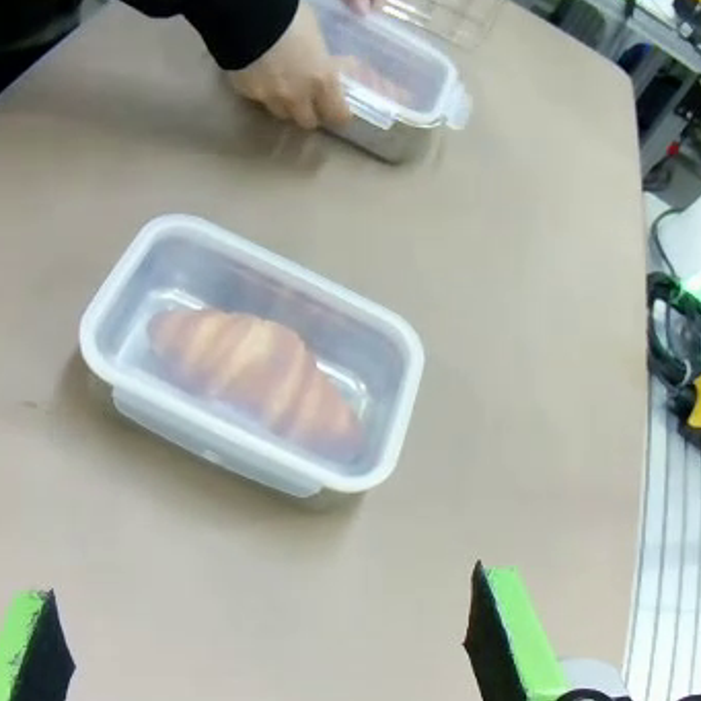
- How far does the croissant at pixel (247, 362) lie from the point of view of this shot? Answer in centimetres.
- 44.3 centimeters
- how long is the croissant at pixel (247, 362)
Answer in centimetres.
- 14.0 centimeters
